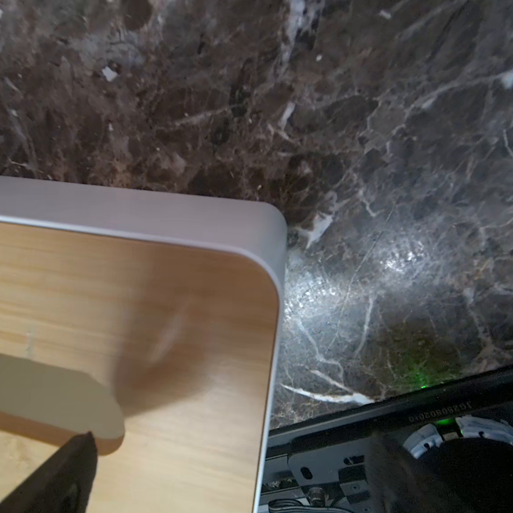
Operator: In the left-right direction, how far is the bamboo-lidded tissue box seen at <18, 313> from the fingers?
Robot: 76 mm left
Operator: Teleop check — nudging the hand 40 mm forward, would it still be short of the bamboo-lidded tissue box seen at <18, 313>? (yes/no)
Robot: No
